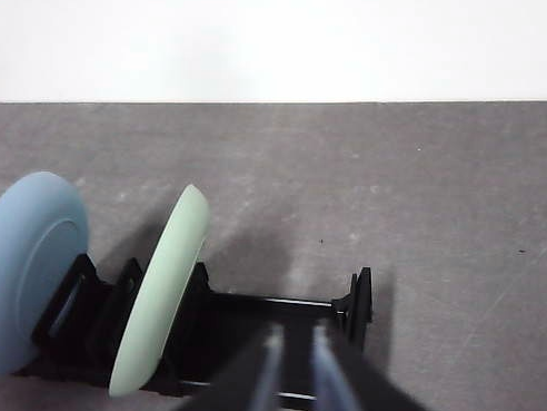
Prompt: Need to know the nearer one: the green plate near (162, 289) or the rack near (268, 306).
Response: the green plate

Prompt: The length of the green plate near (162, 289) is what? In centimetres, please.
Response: about 17.4 cm

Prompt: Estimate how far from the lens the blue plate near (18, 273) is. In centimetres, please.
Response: about 41.5 cm

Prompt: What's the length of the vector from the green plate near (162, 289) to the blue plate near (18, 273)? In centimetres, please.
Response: about 14.1 cm

